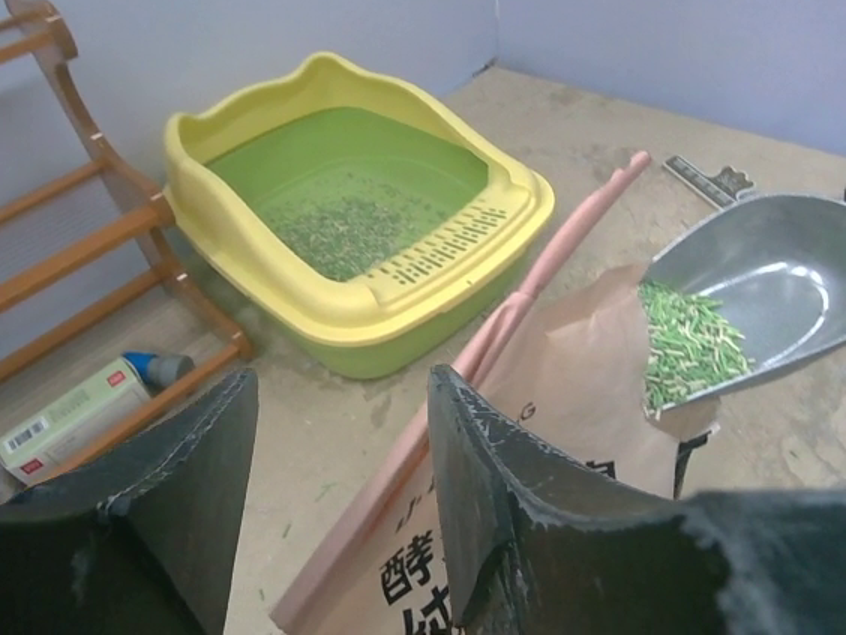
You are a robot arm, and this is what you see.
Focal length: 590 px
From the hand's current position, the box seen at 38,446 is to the left.
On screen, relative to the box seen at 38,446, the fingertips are higher.
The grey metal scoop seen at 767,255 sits 233 millimetres from the gripper's fingertips.
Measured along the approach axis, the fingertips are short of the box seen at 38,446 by 125 millimetres.
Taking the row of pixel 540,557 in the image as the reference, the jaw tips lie above it.
